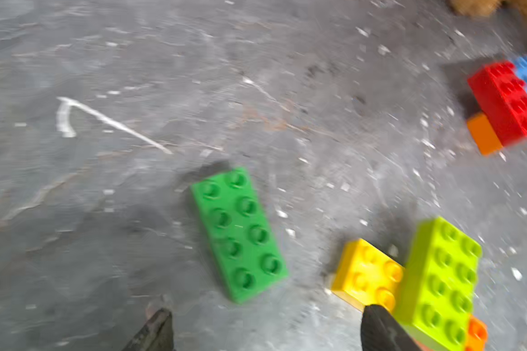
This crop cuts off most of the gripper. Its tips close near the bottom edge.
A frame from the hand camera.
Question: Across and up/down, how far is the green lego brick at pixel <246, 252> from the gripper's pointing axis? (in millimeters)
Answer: Left: 13 mm; down: 28 mm.

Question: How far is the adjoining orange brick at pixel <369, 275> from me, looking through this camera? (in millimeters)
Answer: Roughly 179 mm.

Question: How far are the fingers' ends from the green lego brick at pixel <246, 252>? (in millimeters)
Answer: Roughly 69 mm.

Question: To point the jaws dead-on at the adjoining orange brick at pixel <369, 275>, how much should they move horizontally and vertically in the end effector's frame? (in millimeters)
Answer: Right: 58 mm; down: 50 mm.

